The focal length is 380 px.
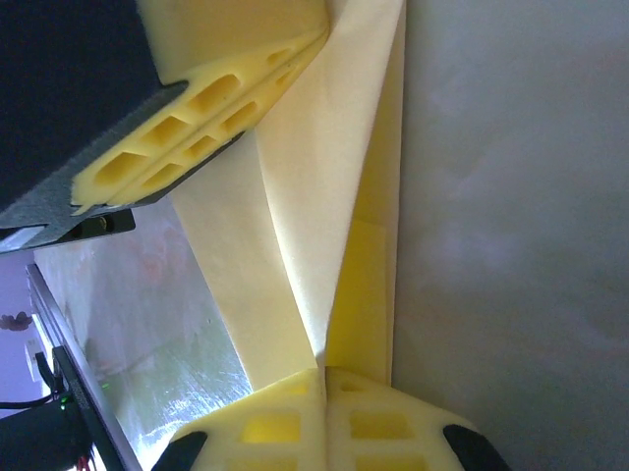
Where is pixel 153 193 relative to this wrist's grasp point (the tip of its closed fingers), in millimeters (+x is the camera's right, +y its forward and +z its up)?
(-43, 4, 47)

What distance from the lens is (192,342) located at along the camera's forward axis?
0.518 ft

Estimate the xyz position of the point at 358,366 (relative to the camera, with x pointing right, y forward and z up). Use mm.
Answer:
(9, 86, -29)

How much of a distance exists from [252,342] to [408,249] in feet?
0.218

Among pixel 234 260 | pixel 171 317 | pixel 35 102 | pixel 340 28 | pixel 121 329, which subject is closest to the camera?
pixel 35 102

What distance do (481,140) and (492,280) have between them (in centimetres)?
2.3

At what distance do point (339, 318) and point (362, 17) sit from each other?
0.063 metres

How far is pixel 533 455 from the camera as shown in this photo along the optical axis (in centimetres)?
6.3

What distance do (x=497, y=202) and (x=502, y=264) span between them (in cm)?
1.0

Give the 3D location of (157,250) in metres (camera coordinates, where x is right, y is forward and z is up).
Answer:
(-0.072, 0.172, -0.007)

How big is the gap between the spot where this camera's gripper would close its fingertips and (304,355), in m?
0.011

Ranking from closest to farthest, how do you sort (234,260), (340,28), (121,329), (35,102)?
1. (35,102)
2. (340,28)
3. (234,260)
4. (121,329)

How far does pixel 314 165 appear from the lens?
8.7 cm

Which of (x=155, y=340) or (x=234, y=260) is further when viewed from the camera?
(x=155, y=340)

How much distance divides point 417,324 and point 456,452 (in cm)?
2.5

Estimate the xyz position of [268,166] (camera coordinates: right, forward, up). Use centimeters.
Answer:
(-1.2, 9.8, 1.8)

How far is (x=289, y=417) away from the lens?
71 mm

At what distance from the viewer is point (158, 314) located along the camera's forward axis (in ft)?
0.600

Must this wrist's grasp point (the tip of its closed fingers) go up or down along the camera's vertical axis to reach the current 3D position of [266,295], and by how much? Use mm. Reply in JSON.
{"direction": "up", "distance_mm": 19}

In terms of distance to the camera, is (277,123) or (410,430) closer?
(410,430)

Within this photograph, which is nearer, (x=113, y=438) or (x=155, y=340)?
(x=155, y=340)

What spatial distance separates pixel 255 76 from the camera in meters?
0.072

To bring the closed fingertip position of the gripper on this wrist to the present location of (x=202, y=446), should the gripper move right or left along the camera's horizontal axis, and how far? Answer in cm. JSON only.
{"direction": "left", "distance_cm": 2.0}

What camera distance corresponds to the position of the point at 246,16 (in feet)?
0.202

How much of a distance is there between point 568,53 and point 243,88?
5.4cm

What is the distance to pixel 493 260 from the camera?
6.4 cm

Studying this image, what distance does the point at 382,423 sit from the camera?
2.81 inches
